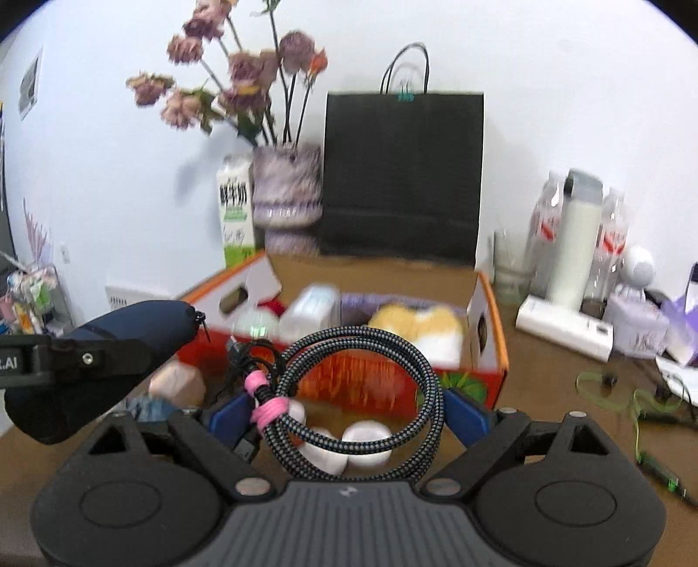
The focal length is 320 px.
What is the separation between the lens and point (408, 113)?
0.415 m

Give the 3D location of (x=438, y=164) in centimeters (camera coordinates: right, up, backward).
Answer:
(13.1, 22.0, -42.9)

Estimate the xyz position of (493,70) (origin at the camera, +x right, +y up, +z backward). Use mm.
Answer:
(252, 427, -406)

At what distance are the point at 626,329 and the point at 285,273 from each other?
1.714ft

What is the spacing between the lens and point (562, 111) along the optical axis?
1.296ft

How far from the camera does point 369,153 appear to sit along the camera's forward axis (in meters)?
0.459

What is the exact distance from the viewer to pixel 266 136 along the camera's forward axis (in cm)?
47.3

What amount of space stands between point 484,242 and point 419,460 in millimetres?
532

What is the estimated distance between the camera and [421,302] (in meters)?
0.349

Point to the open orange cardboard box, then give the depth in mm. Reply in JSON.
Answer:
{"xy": [484, 375], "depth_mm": 228}

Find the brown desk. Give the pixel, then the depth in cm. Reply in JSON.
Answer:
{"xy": [545, 393], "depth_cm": 29.5}

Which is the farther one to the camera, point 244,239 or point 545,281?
point 244,239

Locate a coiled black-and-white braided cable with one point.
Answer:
(362, 343)

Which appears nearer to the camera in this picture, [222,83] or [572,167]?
[572,167]

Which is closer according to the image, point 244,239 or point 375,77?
point 375,77

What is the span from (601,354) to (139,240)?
3.785 ft

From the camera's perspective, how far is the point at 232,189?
1.841ft

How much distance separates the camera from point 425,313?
0.329 meters

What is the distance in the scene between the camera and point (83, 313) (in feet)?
3.951

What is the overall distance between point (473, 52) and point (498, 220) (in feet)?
1.061
